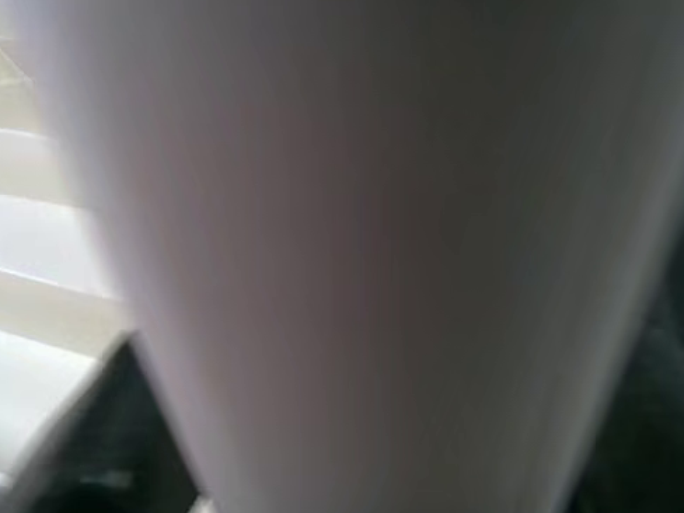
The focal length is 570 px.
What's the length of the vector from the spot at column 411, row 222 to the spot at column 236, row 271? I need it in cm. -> Straight line: 2 cm.
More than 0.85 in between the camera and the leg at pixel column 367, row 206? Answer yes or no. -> yes
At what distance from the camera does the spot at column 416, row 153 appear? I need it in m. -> It's 0.05 m away.
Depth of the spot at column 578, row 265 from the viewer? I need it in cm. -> The spot at column 578, row 265 sits about 6 cm away.
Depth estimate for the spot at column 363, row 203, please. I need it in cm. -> Looks like 5 cm.
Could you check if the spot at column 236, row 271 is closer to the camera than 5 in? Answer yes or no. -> yes
